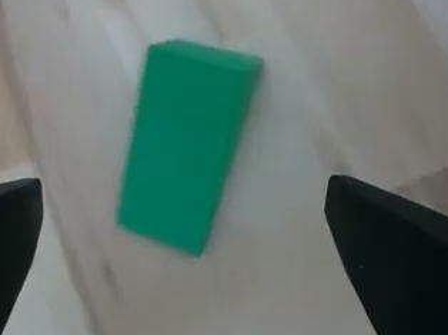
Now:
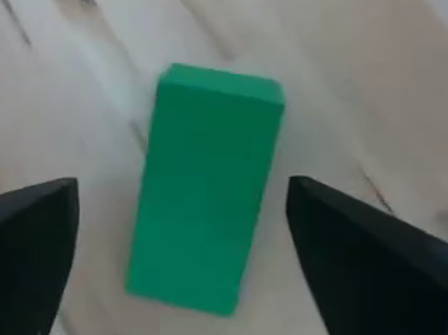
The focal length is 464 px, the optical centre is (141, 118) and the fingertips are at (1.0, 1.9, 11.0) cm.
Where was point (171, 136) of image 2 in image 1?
[156, 90]
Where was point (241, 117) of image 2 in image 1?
[213, 79]
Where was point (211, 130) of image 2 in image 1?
[188, 88]
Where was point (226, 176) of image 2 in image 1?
[197, 127]
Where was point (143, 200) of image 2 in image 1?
[134, 148]
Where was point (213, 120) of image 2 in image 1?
[190, 80]
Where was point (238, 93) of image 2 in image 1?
[213, 58]
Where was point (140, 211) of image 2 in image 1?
[131, 158]
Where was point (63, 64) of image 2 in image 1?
[89, 36]
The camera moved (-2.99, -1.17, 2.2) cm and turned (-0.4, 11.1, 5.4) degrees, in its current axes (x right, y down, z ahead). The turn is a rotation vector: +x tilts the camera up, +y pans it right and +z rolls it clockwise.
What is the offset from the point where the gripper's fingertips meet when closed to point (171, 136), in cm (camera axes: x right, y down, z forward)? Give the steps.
Match in image 1: (156, 90)
Lens distortion: small
Without the rotation = (156, 90) rotated by (0.4, -11.1, -5.4) degrees = (63, 89)
Shift in x = 63 - 171 = -108 px
Pixels from centre = 63 - 141 = -78 px
Depth = (focal length * move right - pixels from centre * move ahead) / shift = (464 * (-2.99) - (-78) * 2.2) / (-108) = (-1387.36 - (-171.6)) / (-108) = -1215.76 / (-108) = 11.3 cm
Right of the camera = (x - centre x) * depth / focal length = (171 - 141) * 11.3 / 464 = 0.7 cm
Down from the camera = (y - centre y) * depth / focal length = (136 - 118) * 11.3 / 464 = 0.4 cm
Offset = (right, down, depth) - fingertips = (0.7, 0.4, 11.3) - (1.0, 1.9, 11.0) = (-0.3, -1.5, 0.3) cm
Between the fingers? maybe
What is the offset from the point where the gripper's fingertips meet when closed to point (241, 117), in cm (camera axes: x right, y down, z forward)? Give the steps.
Match in image 1: (213, 79)
Lens distortion: small
Without the rotation = (213, 79) rotated by (0.4, -11.1, -5.4) degrees = (119, 74)
Shift in x = 119 - 241 = -122 px
Pixels from centre = 119 - 141 = -22 px
Depth = (focal length * move right - pixels from centre * move ahead) / shift = (464 * (-2.99) - (-22) * 2.2) / (-122) = (-1387.36 - (-48.4)) / (-122) = -1338.96 / (-122) = 11.0 cm
Right of the camera = (x - centre x) * depth / focal length = (241 - 141) * 11.0 / 464 = 2.4 cm
Down from the camera = (y - centre y) * depth / focal length = (117 - 118) * 11.0 / 464 = 0.0 cm
Offset = (right, down, depth) - fingertips = (2.4, 0.0, 11.0) - (1.0, 1.9, 11.0) = (1.4, -1.9, 0.0) cm
Between the fingers? maybe
